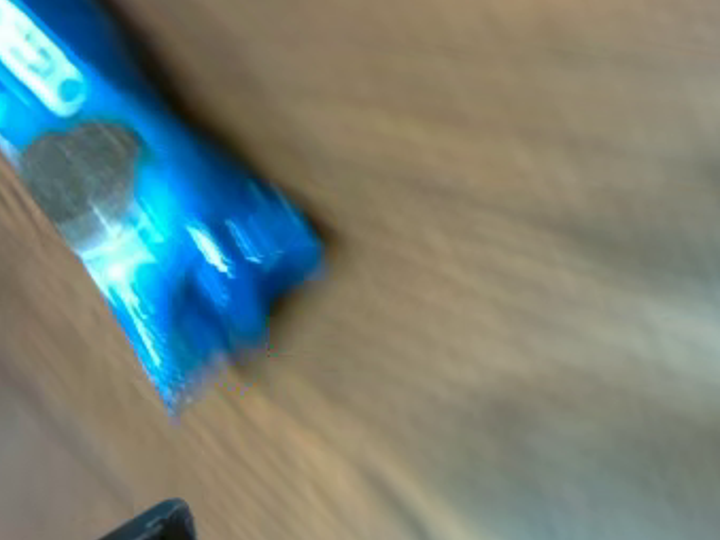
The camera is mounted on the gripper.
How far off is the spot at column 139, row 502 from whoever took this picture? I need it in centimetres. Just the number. 24.2
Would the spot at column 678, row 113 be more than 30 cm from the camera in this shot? No.
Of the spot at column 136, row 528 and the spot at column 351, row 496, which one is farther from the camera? spot at column 351, row 496
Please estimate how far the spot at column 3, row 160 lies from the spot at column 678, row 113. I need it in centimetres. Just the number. 26.2
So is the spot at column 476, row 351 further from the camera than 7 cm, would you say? Yes.
